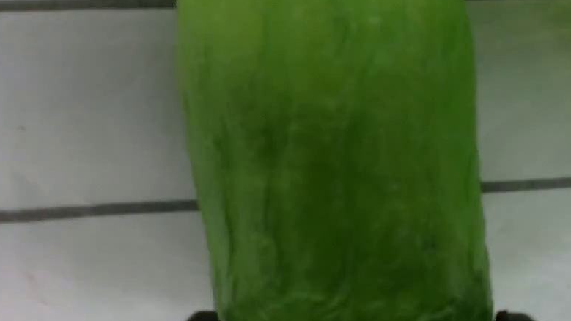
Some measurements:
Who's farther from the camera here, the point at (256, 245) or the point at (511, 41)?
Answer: The point at (511, 41)
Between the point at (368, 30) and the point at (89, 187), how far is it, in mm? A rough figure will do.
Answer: About 73 mm
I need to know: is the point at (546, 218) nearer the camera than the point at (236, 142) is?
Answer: No
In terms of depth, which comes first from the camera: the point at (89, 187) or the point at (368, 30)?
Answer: The point at (368, 30)
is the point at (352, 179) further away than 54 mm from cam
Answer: Yes
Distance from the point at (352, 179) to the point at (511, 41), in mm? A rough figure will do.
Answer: About 68 mm
